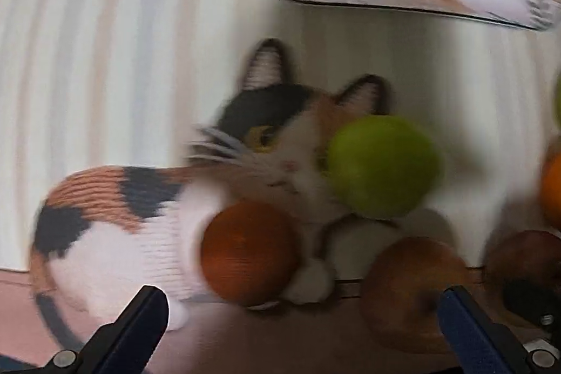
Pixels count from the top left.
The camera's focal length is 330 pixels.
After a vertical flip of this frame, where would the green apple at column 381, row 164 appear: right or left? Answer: right
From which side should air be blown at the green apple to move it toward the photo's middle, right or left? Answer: right
